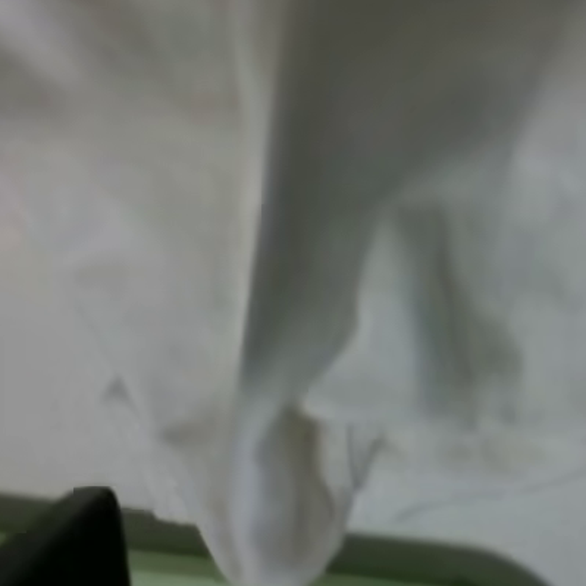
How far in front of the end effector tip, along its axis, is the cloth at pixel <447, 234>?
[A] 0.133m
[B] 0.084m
[B] 0.084m
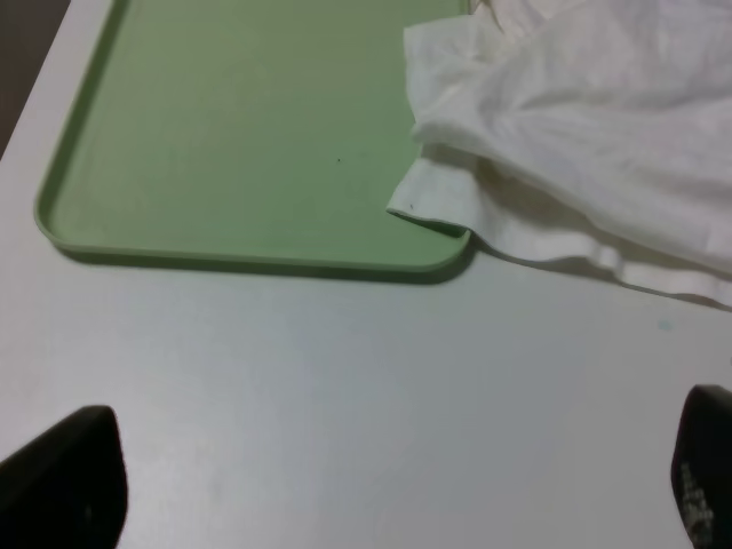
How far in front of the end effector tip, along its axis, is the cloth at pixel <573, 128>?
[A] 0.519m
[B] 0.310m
[B] 0.310m
